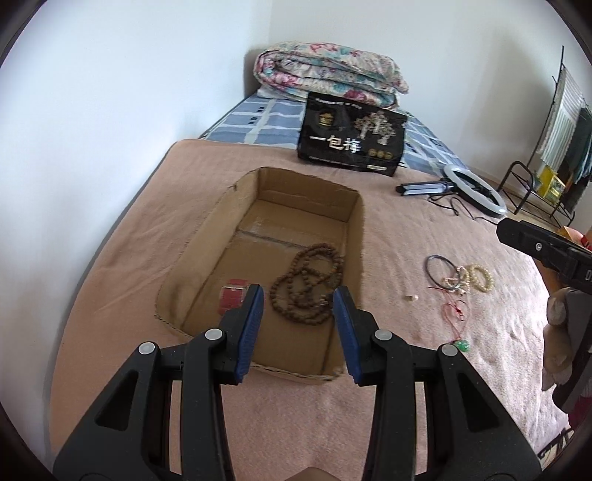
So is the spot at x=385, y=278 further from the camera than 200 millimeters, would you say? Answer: Yes.
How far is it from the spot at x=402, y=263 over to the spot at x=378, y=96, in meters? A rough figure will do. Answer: My estimate is 0.98 meters.
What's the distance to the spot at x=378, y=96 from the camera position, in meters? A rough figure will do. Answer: Approximately 0.93 meters.
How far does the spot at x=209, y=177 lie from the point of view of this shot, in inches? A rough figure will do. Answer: Close to 16 inches.
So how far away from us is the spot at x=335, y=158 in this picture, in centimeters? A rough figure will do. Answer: 46 centimeters.
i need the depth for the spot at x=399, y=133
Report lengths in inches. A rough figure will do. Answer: Close to 18 inches.
